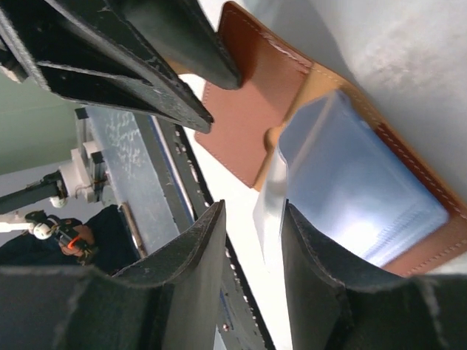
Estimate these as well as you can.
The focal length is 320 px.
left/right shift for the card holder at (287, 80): Right 1.7 cm
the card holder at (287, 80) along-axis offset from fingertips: 5.6 cm
